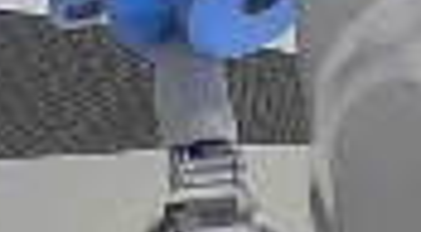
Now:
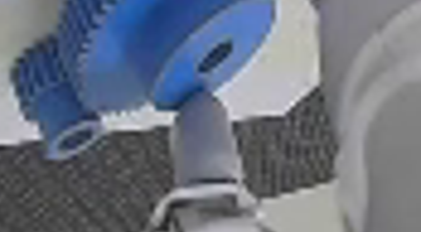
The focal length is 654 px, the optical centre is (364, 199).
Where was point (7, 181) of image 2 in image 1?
[3, 54]
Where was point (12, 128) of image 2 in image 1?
out of view
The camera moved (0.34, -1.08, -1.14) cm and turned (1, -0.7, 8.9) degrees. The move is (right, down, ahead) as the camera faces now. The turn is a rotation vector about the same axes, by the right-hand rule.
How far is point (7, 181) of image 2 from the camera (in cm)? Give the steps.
Match in image 1: (3, 54)
Lens distortion: too large to triangulate
Depth: about 22.9 cm
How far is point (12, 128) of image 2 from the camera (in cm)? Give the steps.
Match in image 1: out of view, so can't triangulate
Depth: about 18.4 cm
